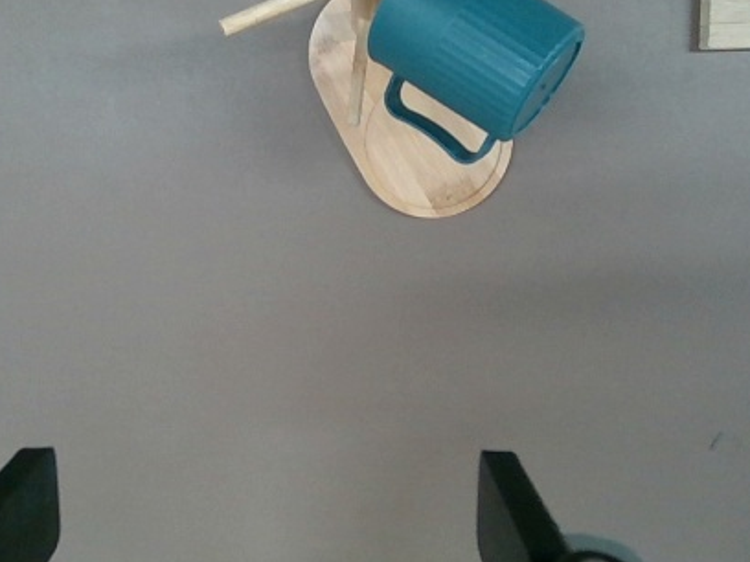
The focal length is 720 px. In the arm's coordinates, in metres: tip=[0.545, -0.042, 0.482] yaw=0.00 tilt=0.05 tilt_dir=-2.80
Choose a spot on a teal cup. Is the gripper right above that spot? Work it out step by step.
Teal cup: pixel (460, 33)
Going straight down, the gripper lands at: (327, 236)
Offset right in the image ≈ 0.081 m
Offset up in the image ≈ 0.138 m
Image right, in the arm's axes = (cos(yaw), sin(yaw)) = (cos(0.00), sin(0.00)) = (1.000, 0.000)
Image up, in the arm's axes = (-sin(yaw), cos(yaw)) = (0.000, 1.000)
Move = offset right × image right + offset up × image up = 0.081 × (1.000, 0.000) + 0.138 × (0.000, 1.000) = (0.081, 0.138) m
Target = tip + move = (0.545, -0.042) + (0.081, 0.138) = (0.626, 0.096) m
Length of the move = √(0.081² + 0.138²) = 0.160 m
Lined up (within 0.02 m)? 0.160 ≥ 0.02, so no
